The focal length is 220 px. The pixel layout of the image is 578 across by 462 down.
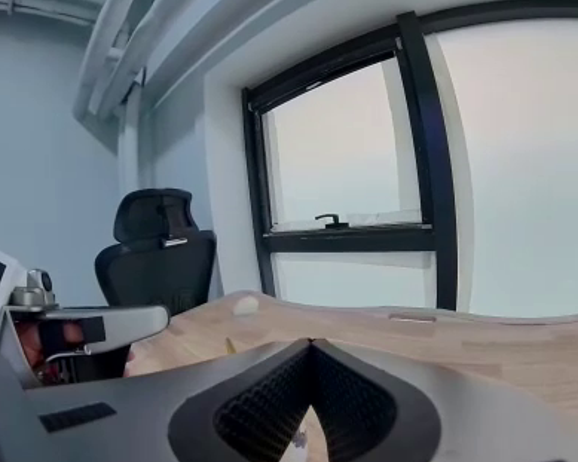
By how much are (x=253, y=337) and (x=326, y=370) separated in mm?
475

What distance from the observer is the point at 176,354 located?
46.6cm

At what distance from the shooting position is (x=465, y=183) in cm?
63.9

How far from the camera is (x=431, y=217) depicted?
26.66 inches

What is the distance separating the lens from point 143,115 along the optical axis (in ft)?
4.437

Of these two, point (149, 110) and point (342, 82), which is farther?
point (149, 110)

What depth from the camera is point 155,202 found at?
2.344ft

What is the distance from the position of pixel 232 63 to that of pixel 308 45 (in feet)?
1.156

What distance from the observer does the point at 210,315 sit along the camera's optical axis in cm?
67.2

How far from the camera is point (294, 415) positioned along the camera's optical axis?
9.0cm

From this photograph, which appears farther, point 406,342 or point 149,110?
point 149,110

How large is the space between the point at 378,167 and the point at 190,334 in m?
0.861

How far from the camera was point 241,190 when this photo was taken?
111.7 centimetres

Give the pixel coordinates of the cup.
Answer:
(289, 453)

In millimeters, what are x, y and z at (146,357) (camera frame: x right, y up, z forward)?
(-338, -291, 451)

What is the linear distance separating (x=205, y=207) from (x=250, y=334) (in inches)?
25.59

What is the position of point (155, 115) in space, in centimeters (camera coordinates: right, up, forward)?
(-94.5, 78.6, 136.5)

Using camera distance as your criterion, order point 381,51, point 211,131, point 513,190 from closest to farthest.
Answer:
point 513,190, point 381,51, point 211,131
